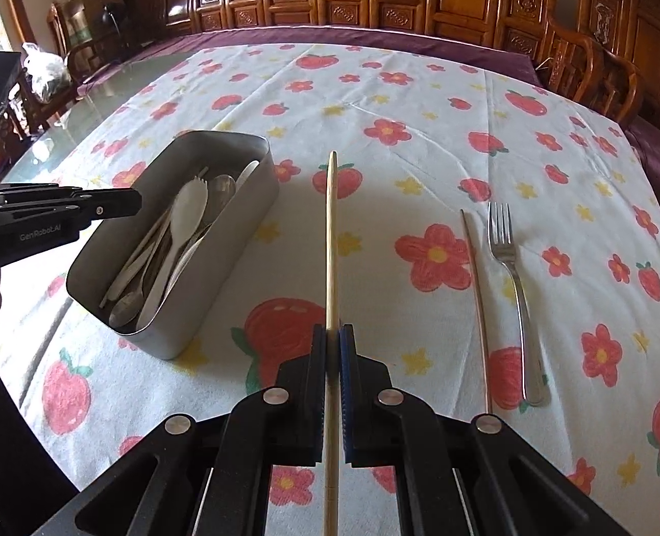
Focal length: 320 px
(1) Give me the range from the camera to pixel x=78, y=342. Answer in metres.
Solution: 0.226m
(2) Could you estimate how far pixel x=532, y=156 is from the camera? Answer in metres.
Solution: 0.324m
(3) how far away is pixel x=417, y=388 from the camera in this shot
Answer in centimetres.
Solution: 19.9cm
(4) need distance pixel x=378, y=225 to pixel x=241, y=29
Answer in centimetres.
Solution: 138.9cm
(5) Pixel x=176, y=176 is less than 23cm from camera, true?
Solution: no
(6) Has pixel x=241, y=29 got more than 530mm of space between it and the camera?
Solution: yes
